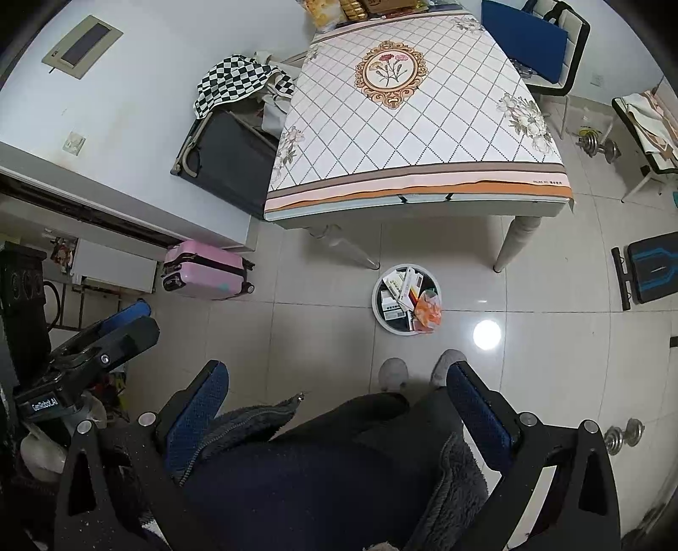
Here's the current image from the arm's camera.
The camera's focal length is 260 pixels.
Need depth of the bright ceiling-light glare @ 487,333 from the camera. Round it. ~95 cm
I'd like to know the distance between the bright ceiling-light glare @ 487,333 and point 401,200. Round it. ~78 cm
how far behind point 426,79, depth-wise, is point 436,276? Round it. ~61 cm
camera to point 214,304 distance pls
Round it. ~164 cm
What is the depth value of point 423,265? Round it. ~112 cm
